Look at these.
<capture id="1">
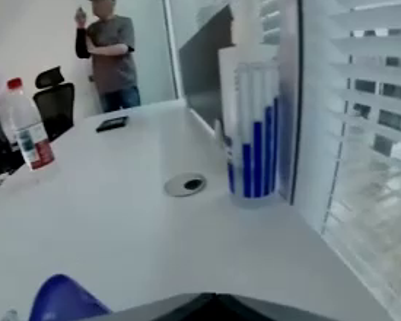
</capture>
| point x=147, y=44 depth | 1.969 m. |
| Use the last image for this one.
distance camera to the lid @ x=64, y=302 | 0.122 m. |
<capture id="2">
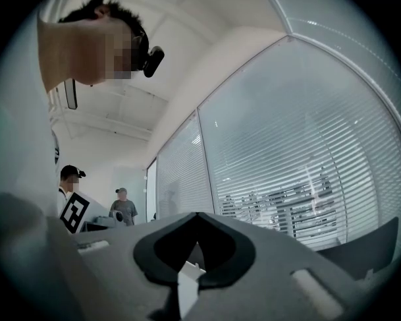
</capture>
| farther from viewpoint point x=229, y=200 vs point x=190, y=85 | Point x=190, y=85. |
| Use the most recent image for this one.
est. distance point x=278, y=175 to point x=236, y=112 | 0.483 m. |
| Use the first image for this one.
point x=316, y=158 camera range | 0.212 m. |
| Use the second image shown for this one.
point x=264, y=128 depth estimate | 0.485 m. |
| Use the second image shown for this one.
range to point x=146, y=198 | 2.114 m. |
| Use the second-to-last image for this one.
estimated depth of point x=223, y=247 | 0.210 m. |
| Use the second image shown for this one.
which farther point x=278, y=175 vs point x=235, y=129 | Point x=235, y=129. |
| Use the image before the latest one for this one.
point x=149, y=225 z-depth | 0.260 m. |
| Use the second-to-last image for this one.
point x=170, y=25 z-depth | 1.855 m. |
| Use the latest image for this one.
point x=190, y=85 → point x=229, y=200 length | 1.633 m. |
